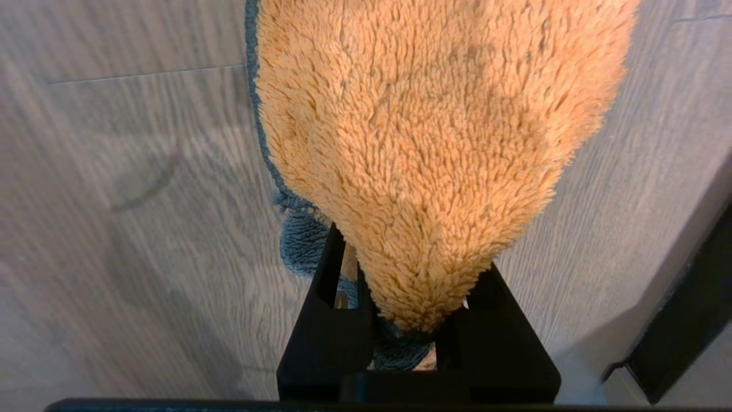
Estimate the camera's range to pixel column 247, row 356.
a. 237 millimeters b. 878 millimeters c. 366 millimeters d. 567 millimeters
c. 366 millimeters

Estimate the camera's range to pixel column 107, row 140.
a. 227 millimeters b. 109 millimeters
a. 227 millimeters

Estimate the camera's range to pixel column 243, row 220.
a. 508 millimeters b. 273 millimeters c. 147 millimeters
b. 273 millimeters

